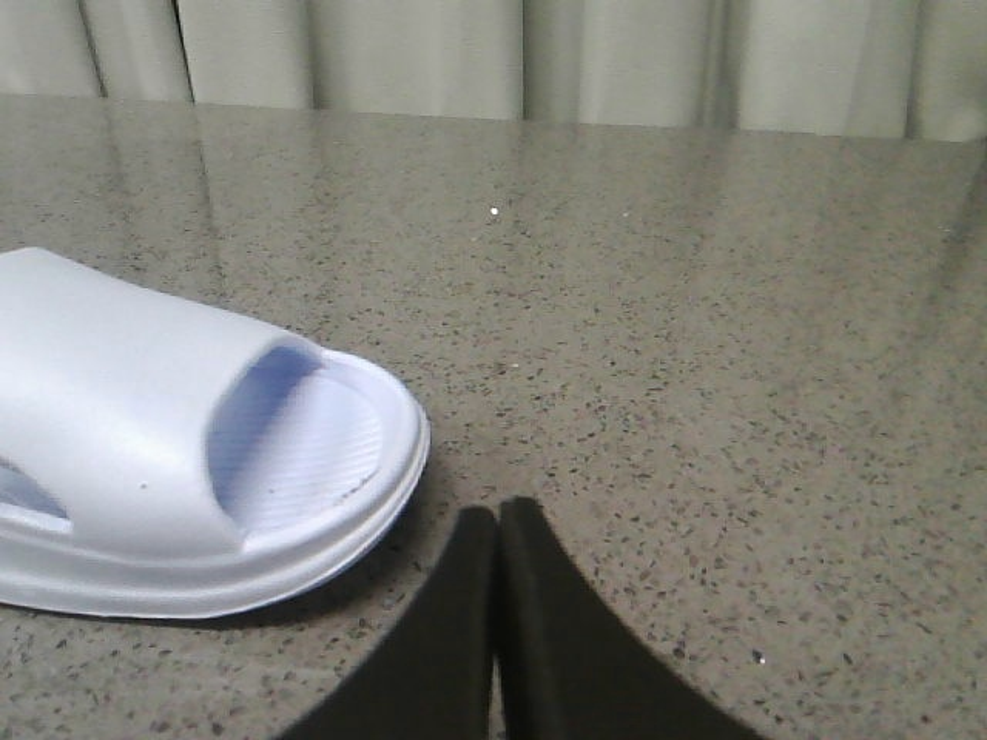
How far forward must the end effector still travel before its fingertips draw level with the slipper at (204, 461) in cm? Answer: 5.2 cm
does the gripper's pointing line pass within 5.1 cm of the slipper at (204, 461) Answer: no
